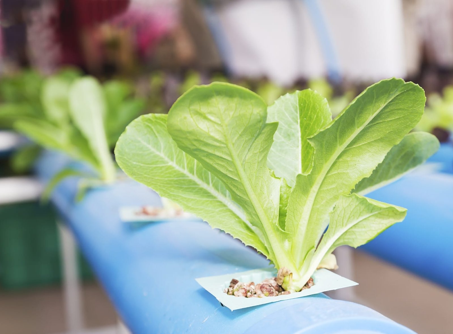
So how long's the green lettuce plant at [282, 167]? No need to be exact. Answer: 17 centimeters
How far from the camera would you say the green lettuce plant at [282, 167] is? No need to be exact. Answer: 45 centimeters
